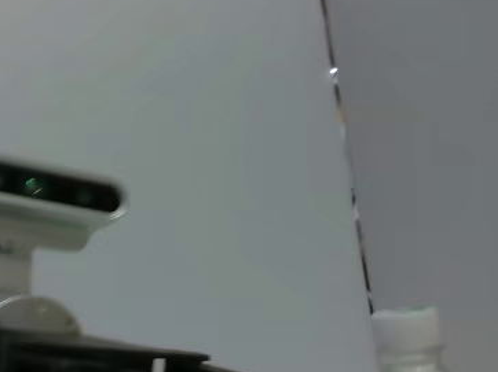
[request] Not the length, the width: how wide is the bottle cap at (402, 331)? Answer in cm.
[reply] 2.0 cm
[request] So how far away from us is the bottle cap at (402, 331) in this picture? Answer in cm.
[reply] 39.4 cm
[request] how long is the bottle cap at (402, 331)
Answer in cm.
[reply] 3.1 cm
